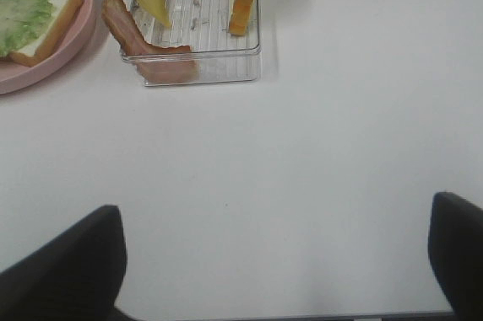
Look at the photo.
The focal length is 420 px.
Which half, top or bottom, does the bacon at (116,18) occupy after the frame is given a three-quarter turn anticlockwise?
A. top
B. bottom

A

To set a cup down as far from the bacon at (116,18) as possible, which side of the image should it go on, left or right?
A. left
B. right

B

